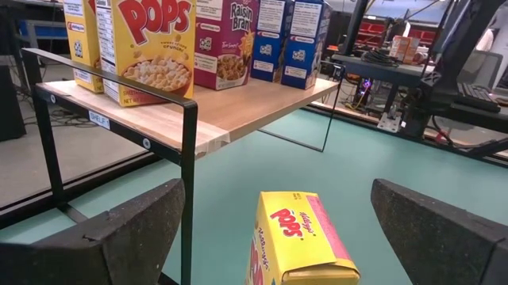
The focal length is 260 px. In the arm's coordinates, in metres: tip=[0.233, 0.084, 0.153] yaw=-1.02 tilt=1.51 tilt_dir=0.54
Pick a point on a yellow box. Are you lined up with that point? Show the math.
Yellow box: pixel (298, 237)
Where the gripper would land if it went straight down: below the image
Error right in the image ≈ 0.019 m
Error up in the image ≈ 0.019 m
Image right, in the arm's axes = (cos(yaw), sin(yaw)) = (cos(-1.02), sin(-1.02)) = (0.523, -0.852)
Image up, in the arm's axes = (-sin(yaw), cos(yaw)) = (0.852, 0.523)
Move = error right × image right + error up × image up = 0.019 × (0.523, -0.852) + 0.019 × (0.852, 0.523) = (0.026, -0.006) m
Target = tip + move = (0.233, 0.084) + (0.026, -0.006) = (0.259, 0.078) m
Length of the move = √(0.026² + (-0.006)²) = 0.027 m
Lined up (within 0.02 m)? 0.027 ≥ 0.02, so no
